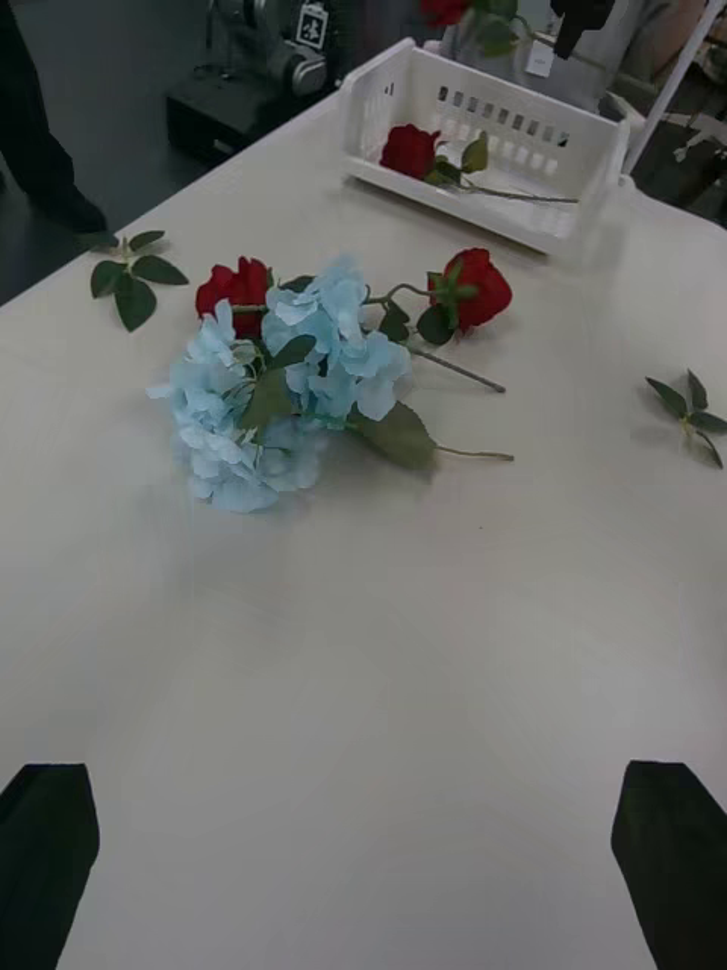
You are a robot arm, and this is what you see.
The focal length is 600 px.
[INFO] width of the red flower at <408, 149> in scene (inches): 2.6
